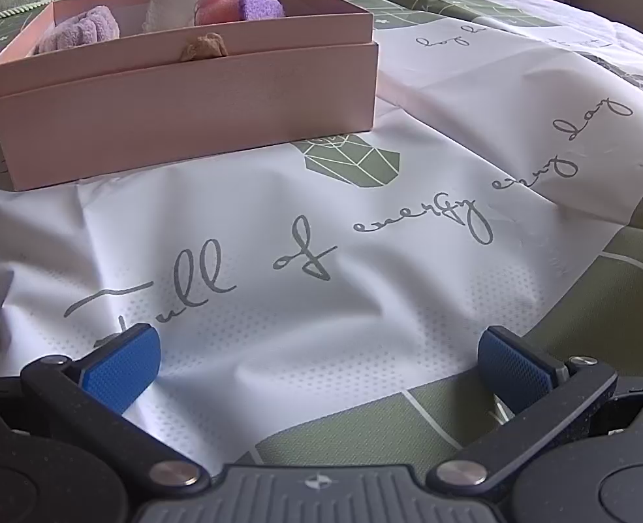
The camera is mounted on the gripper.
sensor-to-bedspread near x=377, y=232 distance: 19 cm
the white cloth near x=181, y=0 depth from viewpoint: 22 cm
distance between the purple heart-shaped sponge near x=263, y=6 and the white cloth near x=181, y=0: 4 cm
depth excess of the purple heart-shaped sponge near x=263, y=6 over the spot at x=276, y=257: 5 cm
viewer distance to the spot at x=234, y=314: 16 cm
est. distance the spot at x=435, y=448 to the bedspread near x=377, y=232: 9 cm
